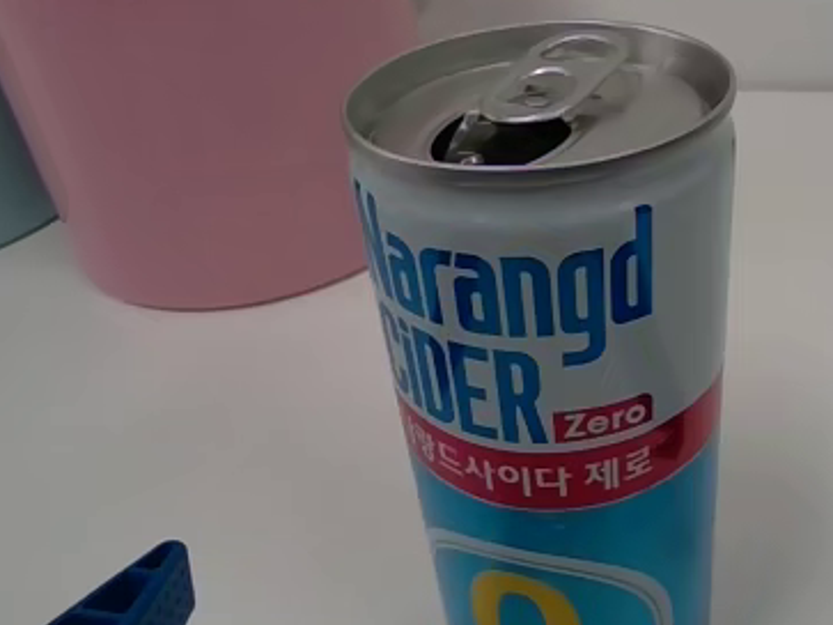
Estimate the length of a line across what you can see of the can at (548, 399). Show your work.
Physical span ≈ 4.7 cm
Edges: (400, 399), (719, 399)
Span in the image = 719 - 400 = 319 px
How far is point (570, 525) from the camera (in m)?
0.130
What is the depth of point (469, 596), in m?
0.148
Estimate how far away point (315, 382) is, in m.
0.284
